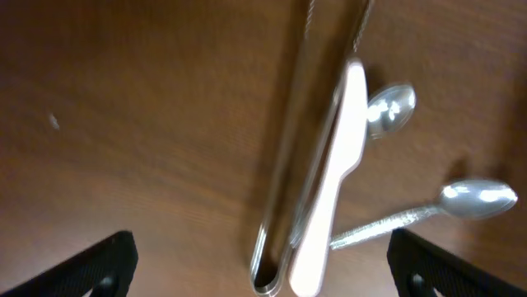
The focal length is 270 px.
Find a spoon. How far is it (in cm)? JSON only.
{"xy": [392, 103], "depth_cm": 18.3}
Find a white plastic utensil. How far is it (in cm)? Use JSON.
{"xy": [347, 145], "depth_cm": 19.7}
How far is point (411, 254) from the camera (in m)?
0.08
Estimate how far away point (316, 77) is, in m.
0.20
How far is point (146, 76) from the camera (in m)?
0.19
